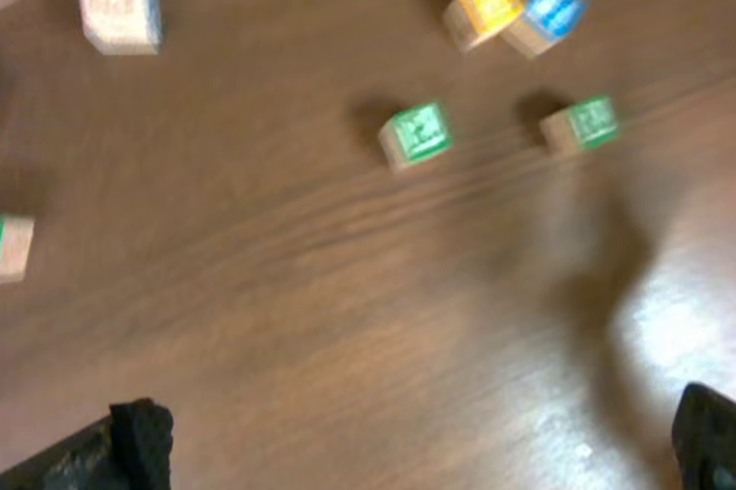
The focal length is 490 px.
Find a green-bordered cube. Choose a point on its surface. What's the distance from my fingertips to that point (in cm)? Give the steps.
Where the fingertips would meet: pixel (402, 423), depth ≈ 9.5 cm
Green-bordered cube: pixel (414, 134), depth ≈ 29.8 cm
Forward = object depth − fingertip depth = 29.8 − 9.5 = 20.3 cm
Right of the fingertips ≈ 0.5 cm
Down from the fingertips ≈ -10.6 cm
Straight-line distance = √(forward² + right² + down²) = √(20.3² + 0.5² + (-10.6)²) = 22.9 cm
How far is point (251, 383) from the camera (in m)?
0.30
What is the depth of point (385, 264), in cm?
32.5
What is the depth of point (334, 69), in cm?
31.3
